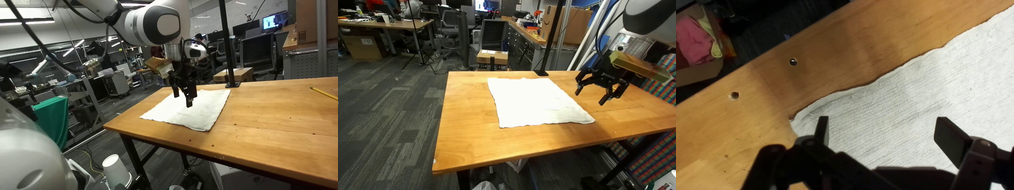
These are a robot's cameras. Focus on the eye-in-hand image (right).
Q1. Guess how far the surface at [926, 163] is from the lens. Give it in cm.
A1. Somewhere near 32.2 centimetres.

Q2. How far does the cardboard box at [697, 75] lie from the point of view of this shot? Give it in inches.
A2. Estimated at 31.5 inches.

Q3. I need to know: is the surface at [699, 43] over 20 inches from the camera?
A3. Yes

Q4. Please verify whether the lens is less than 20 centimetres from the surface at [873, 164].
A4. No

